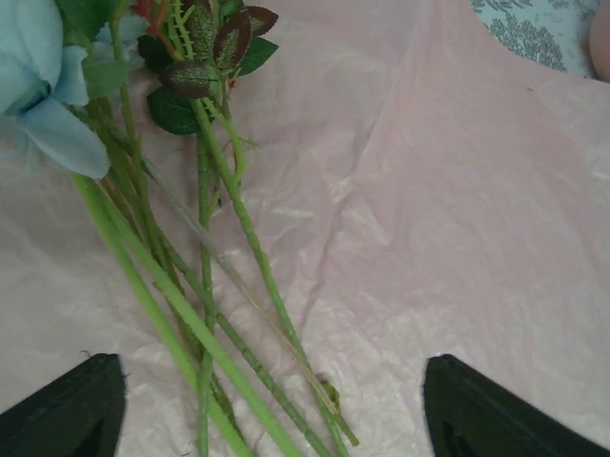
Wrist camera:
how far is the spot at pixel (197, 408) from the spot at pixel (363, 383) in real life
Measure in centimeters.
9.5
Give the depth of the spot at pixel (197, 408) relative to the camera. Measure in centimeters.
20.7
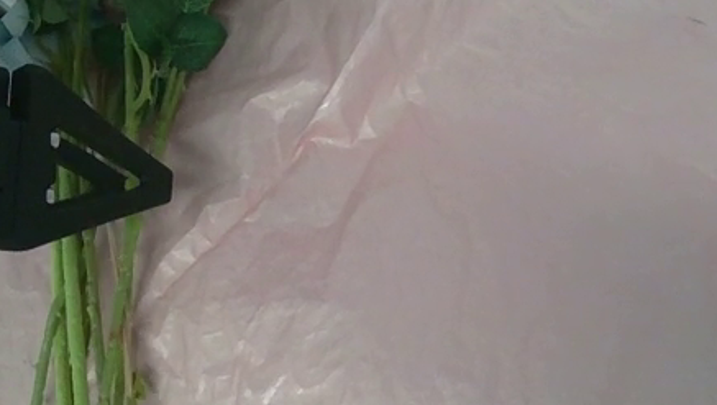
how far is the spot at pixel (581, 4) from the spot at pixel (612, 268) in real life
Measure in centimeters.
12.9
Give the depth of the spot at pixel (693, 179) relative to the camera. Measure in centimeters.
27.7
